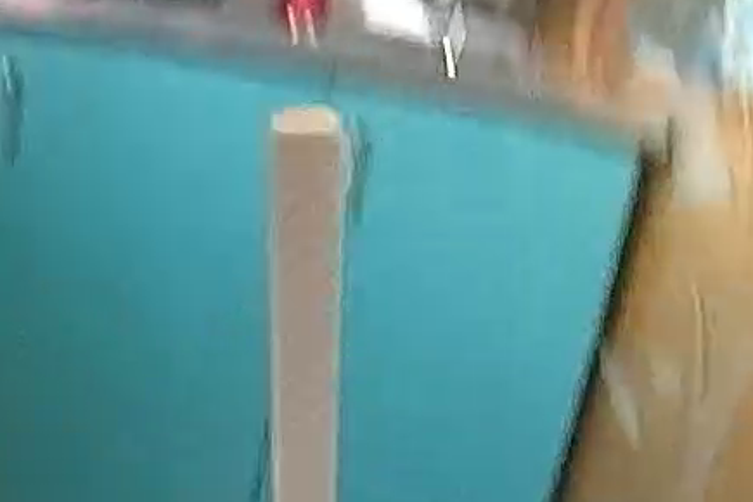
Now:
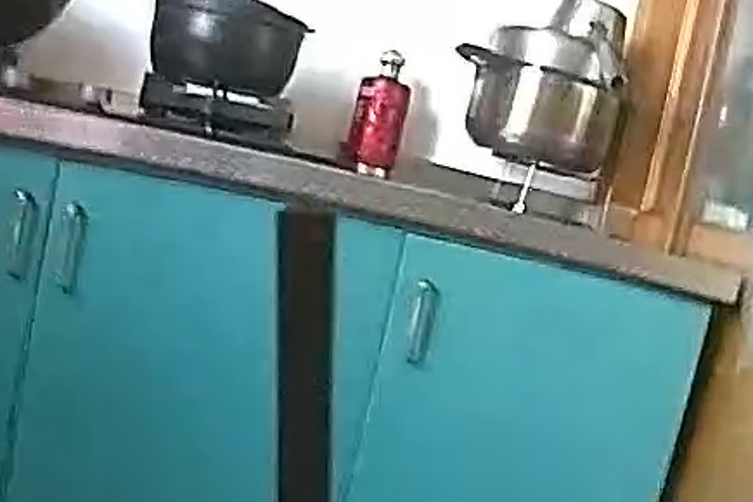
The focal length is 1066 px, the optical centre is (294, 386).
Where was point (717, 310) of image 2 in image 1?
[647, 154]
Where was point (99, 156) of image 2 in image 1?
[33, 32]
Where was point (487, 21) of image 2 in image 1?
out of view
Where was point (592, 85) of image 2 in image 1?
out of view
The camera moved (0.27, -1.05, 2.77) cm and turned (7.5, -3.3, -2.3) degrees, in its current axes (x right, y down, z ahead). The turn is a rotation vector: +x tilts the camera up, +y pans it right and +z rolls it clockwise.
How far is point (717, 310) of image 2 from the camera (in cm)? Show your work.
In image 1: (647, 154)
Lens distortion: too large to triangulate
Depth by eye ≈ 135.8 cm
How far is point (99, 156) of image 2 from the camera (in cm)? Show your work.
In image 1: (33, 32)
Lens distortion: too large to triangulate
Depth by eye ≈ 119.7 cm
